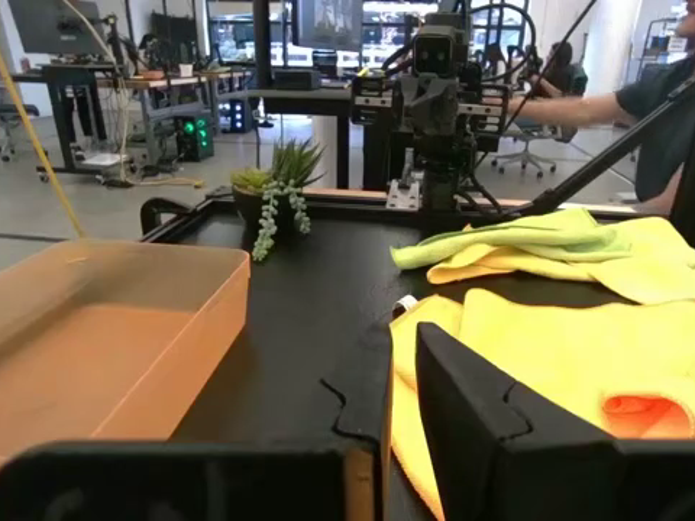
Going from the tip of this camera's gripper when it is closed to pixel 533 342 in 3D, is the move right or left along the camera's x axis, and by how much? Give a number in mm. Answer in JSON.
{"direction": "right", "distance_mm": 150}

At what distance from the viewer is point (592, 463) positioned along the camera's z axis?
0.127ft

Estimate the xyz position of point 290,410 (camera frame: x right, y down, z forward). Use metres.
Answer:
(-0.041, 0.107, 0.335)

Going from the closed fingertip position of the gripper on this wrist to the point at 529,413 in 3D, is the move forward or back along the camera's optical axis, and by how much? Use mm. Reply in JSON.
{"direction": "back", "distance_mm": 46}

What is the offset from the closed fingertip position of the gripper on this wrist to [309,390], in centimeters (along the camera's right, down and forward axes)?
(-4.2, 7.8, 24.8)

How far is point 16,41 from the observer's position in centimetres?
388.1

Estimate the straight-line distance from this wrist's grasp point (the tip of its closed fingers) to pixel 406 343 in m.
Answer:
0.306

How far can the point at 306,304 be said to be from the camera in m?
0.483

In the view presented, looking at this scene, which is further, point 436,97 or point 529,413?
point 436,97

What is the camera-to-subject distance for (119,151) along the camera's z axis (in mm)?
4271

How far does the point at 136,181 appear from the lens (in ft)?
13.283

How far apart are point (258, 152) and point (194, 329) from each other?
15.379 ft

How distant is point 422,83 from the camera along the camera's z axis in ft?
1.708

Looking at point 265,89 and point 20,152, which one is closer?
point 265,89

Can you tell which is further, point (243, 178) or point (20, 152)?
point (20, 152)

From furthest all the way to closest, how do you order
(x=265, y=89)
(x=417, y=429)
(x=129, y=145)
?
(x=129, y=145) > (x=265, y=89) > (x=417, y=429)

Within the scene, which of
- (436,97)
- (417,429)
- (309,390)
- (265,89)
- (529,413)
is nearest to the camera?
(529,413)

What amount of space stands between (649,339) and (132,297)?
1.584 ft

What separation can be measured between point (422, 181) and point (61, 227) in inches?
116.34

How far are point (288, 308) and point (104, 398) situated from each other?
18.2cm

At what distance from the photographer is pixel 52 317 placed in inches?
17.04

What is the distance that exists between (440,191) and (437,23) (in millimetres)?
238

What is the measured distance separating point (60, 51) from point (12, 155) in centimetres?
159.2

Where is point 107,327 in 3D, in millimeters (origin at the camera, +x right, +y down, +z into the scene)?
(-219, 62, 433)

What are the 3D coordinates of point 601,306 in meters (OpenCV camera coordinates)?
(0.265, 0.048, 0.479)

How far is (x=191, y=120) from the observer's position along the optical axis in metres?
4.679

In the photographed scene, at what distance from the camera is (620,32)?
161.22 inches
